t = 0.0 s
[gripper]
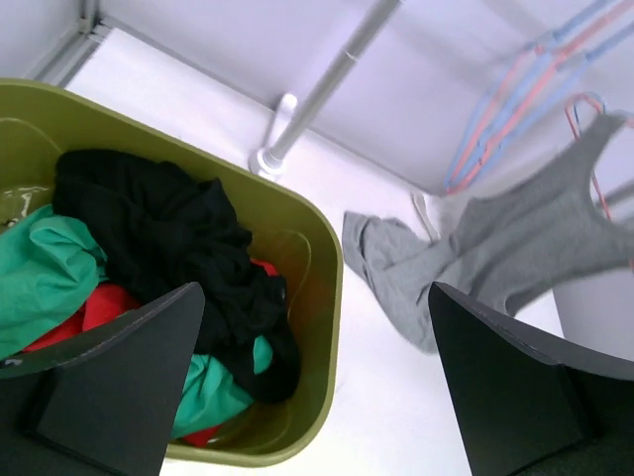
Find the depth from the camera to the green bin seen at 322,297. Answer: 43.3 cm.
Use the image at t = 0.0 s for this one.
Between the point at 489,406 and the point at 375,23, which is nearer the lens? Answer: The point at 489,406.
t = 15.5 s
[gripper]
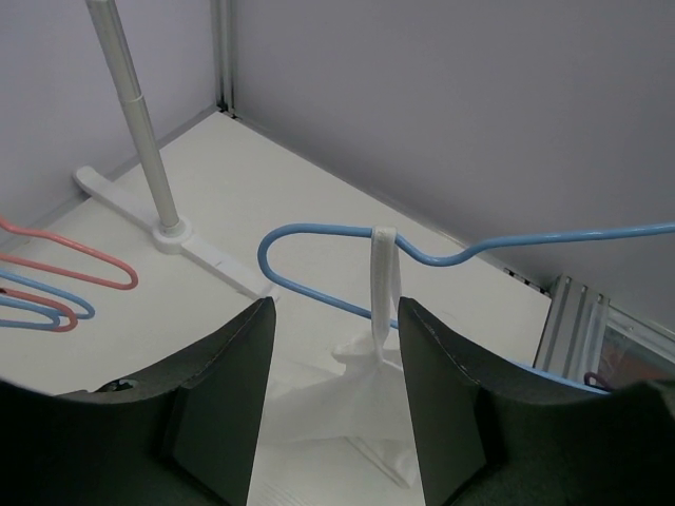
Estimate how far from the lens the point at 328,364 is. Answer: 55.5 cm.
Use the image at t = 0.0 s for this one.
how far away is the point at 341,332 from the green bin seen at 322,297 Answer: 18.1 cm.
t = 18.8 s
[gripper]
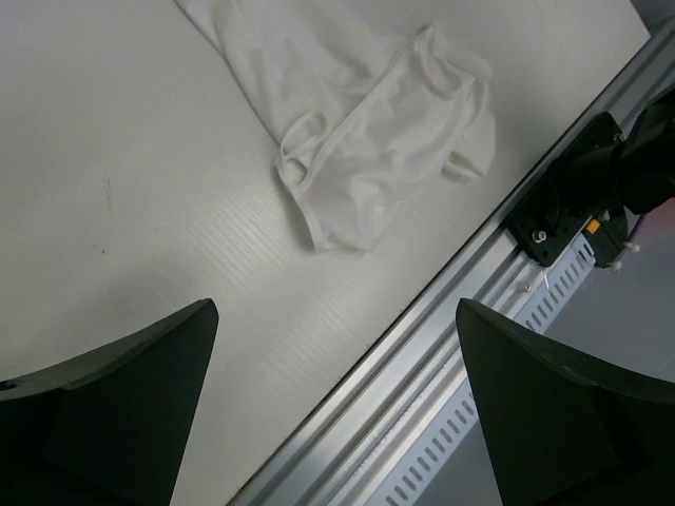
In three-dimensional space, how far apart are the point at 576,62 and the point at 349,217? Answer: 35.6 cm.
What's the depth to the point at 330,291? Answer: 35.2 cm.
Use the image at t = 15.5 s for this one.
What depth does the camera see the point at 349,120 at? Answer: 73.3 cm.
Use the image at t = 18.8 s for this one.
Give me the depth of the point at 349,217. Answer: 32.7 cm.
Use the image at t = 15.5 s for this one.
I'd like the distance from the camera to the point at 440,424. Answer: 9.0 cm.
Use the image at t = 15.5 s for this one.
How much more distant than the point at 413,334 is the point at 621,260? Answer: 52.9 cm.
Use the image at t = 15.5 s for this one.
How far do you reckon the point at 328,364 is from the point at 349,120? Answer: 42.8 cm.
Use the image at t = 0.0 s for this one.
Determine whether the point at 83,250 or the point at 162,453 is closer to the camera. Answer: The point at 162,453.
